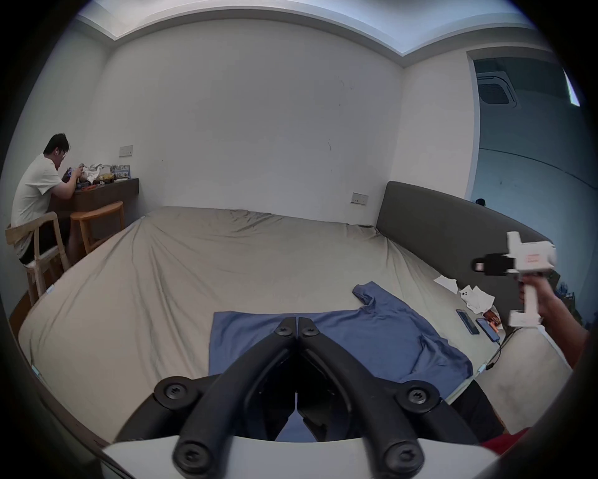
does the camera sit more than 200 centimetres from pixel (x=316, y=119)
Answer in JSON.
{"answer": false}
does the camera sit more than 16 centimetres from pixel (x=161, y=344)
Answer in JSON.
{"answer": true}
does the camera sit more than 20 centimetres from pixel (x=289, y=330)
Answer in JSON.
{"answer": false}
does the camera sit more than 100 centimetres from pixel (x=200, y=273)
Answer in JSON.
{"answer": false}
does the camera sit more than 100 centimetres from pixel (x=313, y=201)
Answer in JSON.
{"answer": true}
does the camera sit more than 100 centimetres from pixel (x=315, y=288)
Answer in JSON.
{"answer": false}
